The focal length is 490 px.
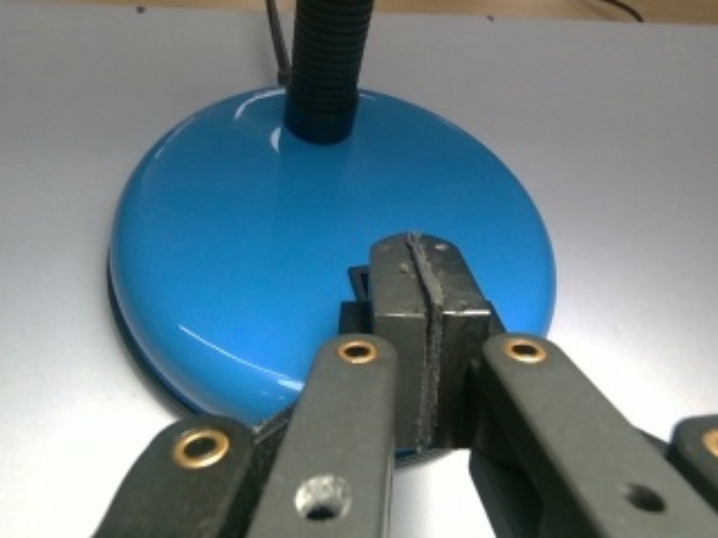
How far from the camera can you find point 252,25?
0.823ft

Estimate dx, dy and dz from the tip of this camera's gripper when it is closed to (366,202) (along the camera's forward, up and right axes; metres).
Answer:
(0.040, 0.023, -0.007)

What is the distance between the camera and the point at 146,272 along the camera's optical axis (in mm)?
128

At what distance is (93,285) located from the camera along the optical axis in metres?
0.15

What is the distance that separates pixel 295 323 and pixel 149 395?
0.04 m

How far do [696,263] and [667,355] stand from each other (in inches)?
2.12

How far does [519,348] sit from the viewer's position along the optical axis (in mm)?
74

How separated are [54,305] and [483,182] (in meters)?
0.14

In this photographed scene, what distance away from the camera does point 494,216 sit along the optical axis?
0.515 ft

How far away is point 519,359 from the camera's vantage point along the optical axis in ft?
0.23

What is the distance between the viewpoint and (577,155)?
0.23m

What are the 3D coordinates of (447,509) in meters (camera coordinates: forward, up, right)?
(0.125, -0.062, 0.023)

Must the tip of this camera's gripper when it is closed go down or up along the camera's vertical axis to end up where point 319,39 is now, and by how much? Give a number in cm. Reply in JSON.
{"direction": "up", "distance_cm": 6.9}

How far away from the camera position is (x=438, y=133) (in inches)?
6.99

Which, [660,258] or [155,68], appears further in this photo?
[155,68]

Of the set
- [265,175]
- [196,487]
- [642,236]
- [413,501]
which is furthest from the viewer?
[642,236]

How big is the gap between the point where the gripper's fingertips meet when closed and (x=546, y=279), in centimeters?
5.9

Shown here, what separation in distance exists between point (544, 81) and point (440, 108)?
0.236 ft

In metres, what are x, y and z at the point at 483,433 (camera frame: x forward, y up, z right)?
(0.076, -0.026, 0.019)

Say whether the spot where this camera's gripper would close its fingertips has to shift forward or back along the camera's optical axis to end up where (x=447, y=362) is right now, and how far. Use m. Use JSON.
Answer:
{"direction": "back", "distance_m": 0.031}

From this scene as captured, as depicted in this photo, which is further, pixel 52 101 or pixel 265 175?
pixel 52 101

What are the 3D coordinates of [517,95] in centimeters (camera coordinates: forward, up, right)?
(25.0, 8.9, 8.1)

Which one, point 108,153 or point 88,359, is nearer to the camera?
point 88,359

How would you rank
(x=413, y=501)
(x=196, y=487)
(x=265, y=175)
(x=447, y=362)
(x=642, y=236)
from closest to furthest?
(x=196, y=487) < (x=447, y=362) < (x=413, y=501) < (x=265, y=175) < (x=642, y=236)

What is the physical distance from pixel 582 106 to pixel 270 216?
194 millimetres

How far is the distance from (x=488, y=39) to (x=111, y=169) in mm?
217

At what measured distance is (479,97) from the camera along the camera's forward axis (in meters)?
0.24
